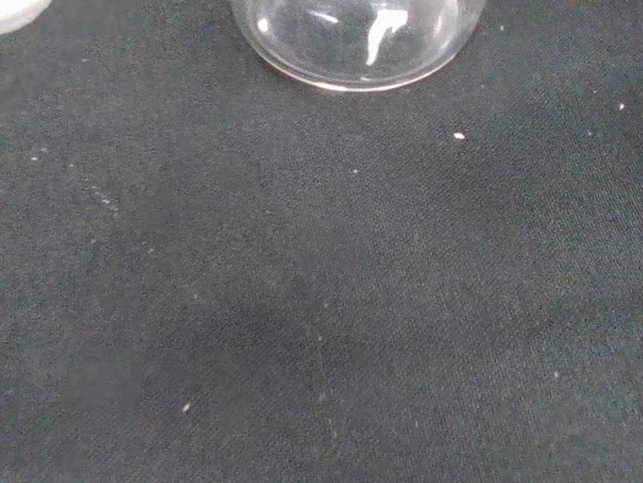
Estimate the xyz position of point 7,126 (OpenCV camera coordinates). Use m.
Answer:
(-0.072, -0.027, 0.173)

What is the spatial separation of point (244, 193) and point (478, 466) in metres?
0.076

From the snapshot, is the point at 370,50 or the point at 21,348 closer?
the point at 21,348

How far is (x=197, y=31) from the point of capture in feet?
0.617

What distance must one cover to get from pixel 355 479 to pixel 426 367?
0.088 feet

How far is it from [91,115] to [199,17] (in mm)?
39

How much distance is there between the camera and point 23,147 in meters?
0.170

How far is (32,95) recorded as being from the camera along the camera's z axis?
0.177 metres

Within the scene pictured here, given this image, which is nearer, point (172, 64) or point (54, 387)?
point (54, 387)

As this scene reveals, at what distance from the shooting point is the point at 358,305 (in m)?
0.157

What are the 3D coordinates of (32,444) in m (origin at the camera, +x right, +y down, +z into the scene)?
(-0.055, 0.038, 0.140)

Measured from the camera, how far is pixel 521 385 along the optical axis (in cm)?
15.1

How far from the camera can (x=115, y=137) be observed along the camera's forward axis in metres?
0.173

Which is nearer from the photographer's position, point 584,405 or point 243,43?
point 584,405

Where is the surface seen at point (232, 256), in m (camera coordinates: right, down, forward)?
(-0.019, 0.003, 0.160)

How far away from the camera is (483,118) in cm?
18.2

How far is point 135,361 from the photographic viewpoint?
0.149m

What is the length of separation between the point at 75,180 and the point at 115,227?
0.051 ft

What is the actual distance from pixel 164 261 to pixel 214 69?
0.053m

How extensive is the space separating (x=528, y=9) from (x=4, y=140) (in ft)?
0.441

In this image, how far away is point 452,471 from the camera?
0.143m
